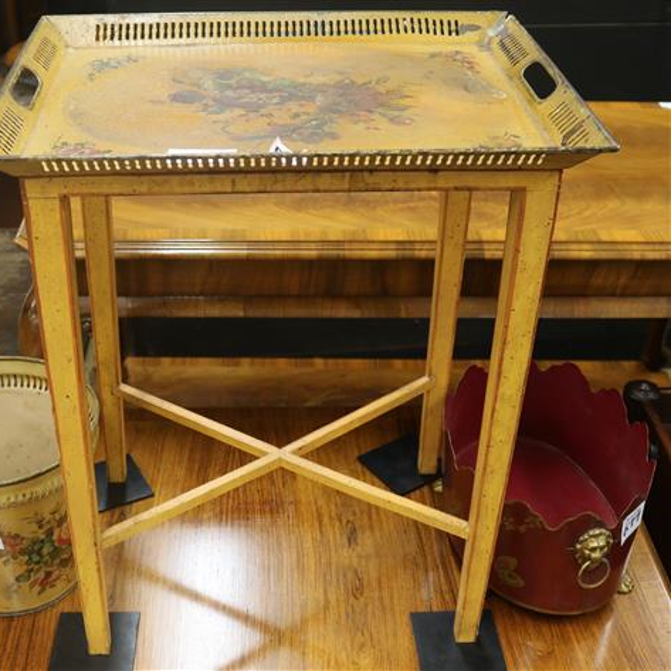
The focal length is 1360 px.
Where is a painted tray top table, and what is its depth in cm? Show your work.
Position in the image: (284, 142)
Edge pixels: (29, 222), (613, 148)
Apparent size = √((613 - 29)² + (222 - 148)²) = 589 px
True size ≈ 55.6 cm
Distance = focal length × true size / apparent size = 1360 × 55.6 / 589 = 128.4 cm
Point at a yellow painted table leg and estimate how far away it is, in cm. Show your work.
Position in the image: (505, 386)
Edge pixels: (463, 641), (548, 173)
Apparent size = √((548 - 463)² + (641 - 173)²) = 476 px
True size ≈ 45.0 cm
Distance = focal length × true size / apparent size = 1360 × 45.0 / 476 = 128.6 cm
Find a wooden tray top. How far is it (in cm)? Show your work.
Position in the image: (284, 97)
Edge pixels: (0, 97), (573, 97)
Apparent size = 573 - 0 = 573 px
True size ≈ 54.5 cm
Distance = focal length × true size / apparent size = 1360 × 54.5 / 573 = 129.4 cm
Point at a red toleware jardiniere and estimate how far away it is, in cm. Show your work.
Position in the image: (555, 488)
Edge pixels: (532, 366), (580, 610)
Apparent size = √((580 - 532)² + (610 - 366)²) = 249 px
True size ≈ 29.7 cm
Distance = focal length × true size / apparent size = 1360 × 29.7 / 249 = 162.2 cm
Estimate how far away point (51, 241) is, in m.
1.203
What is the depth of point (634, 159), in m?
1.824
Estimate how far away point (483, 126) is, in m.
1.234
